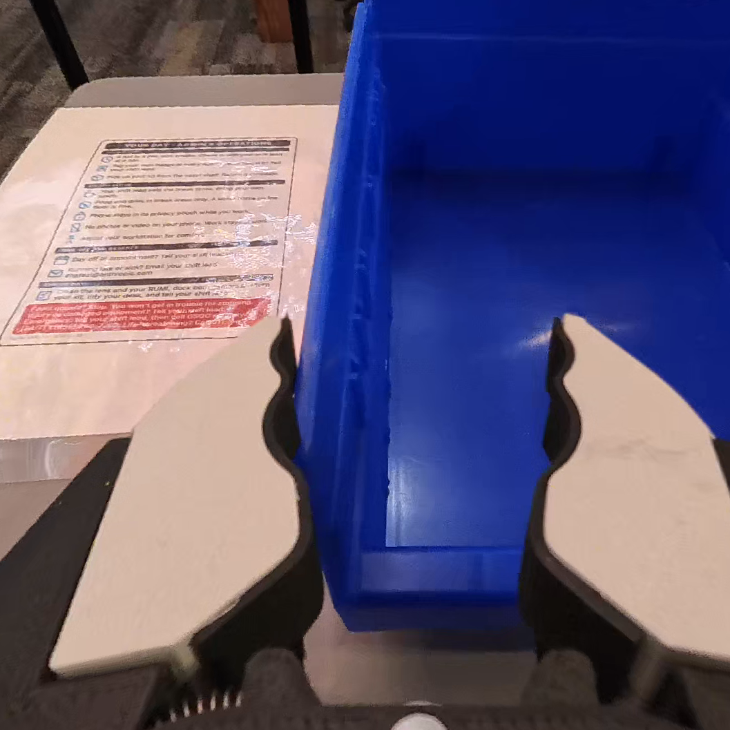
How far is point 284,105 from me, looking through this camera?
A. 41.6 centimeters B. 25.0 centimeters
A

Quick one: depth of point 415,186?
A. 64.4 centimeters B. 33.4 centimeters C. 17.3 centimeters
B

Depth estimate for point 67,555, please.
A. 3.8 centimeters B. 2.0 centimeters C. 1.0 centimeters D. 7.5 centimeters
D

